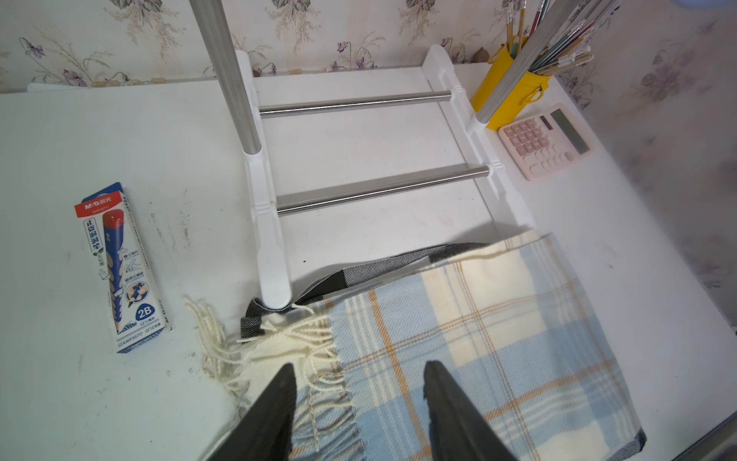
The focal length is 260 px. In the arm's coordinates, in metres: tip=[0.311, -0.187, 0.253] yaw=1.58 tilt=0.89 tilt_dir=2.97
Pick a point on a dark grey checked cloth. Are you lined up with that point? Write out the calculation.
Dark grey checked cloth: at (346, 275)
Going straight down, the gripper lands at: (323, 354)
Gap right in the picture ~ 0.026 m
Gap up in the picture ~ 0.089 m
Picture right, in the arm's axes = (cos(yaw), sin(yaw)) = (cos(1.58), sin(1.58)) = (-0.009, 1.000)
Picture up, in the arm's axes = (-sin(yaw), cos(yaw)) = (-1.000, -0.009)
Move = gap right * picture right + gap up * picture up = 0.026 * (-0.009, 1.000) + 0.089 * (-1.000, -0.009) = (-0.089, 0.025) m
Target = tip + move = (0.311, -0.187) + (-0.089, 0.025) = (0.222, -0.162) m
Length of the move = sqrt((-0.089)**2 + 0.025**2) = 0.092 m
Lined up (within 0.02 m)? 0.092 >= 0.02, so no
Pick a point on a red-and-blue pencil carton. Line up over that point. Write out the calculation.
Red-and-blue pencil carton: at (119, 271)
Going straight down, the gripper lands at: (323, 354)
Gap right in the picture ~ -0.234 m
Gap up in the picture ~ 0.081 m
Picture right, in the arm's axes = (cos(yaw), sin(yaw)) = (cos(1.58), sin(1.58)) = (-0.009, 1.000)
Picture up, in the arm's axes = (-sin(yaw), cos(yaw)) = (-1.000, -0.009)
Move = gap right * picture right + gap up * picture up = -0.234 * (-0.009, 1.000) + 0.081 * (-1.000, -0.009) = (-0.079, -0.235) m
Target = tip + move = (0.311, -0.187) + (-0.079, -0.235) = (0.232, -0.422) m
Length of the move = sqrt((-0.079)**2 + (-0.235)**2) = 0.248 m
Lined up before the move (within 0.02 m)? 0.248 >= 0.02, so no
